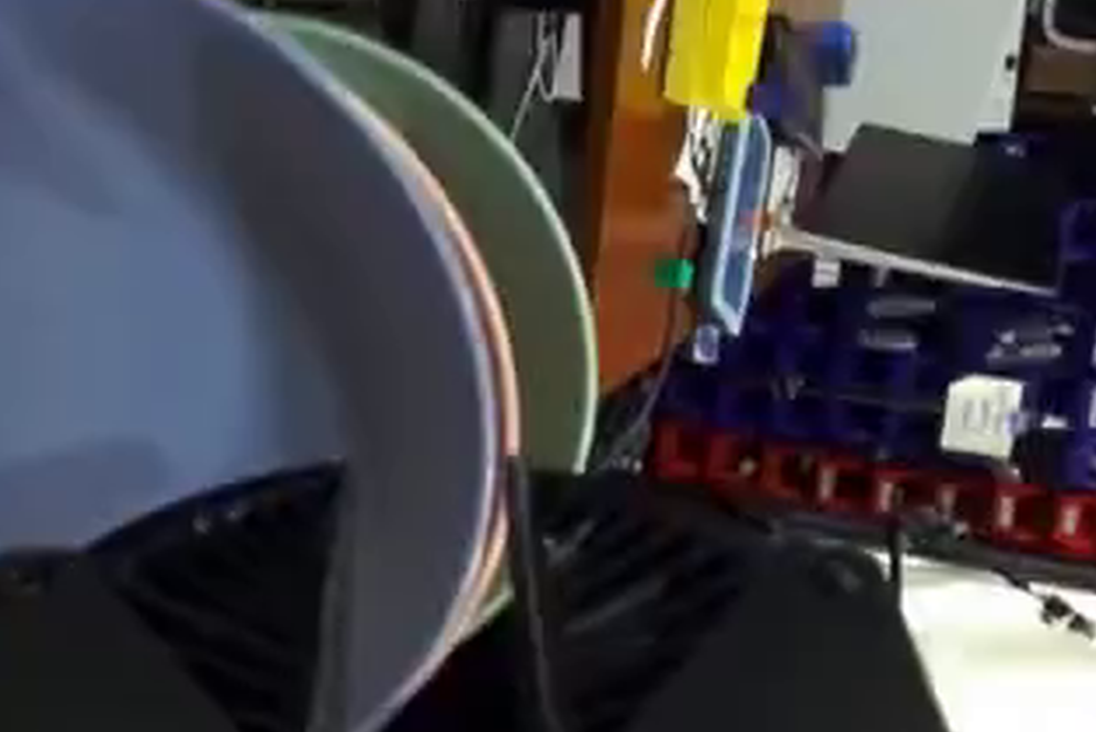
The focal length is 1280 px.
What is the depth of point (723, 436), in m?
4.620
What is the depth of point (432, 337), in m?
0.230
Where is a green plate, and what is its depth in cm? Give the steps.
Location: (516, 225)
Opposite edges: (365, 36), (594, 418)
Apparent size = √((594 − 365)² + (418 − 36)²) = 445 px
Physical size ≈ 10.5 cm
Distance from the camera = focal length × physical size / apparent size = 1280 × 10.5 / 445 = 30.2 cm
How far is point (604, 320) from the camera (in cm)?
143.0
